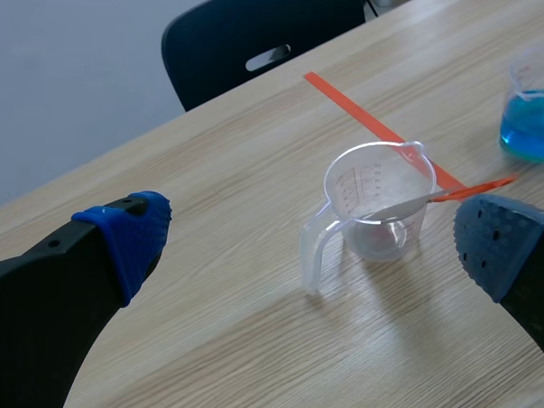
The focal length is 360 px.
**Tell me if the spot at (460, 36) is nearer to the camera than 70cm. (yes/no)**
yes

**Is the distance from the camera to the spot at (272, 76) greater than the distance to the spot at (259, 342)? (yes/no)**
yes

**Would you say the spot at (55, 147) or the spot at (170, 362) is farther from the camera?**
the spot at (55, 147)

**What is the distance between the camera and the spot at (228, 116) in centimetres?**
57.5cm

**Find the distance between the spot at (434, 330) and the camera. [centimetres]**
29.6cm

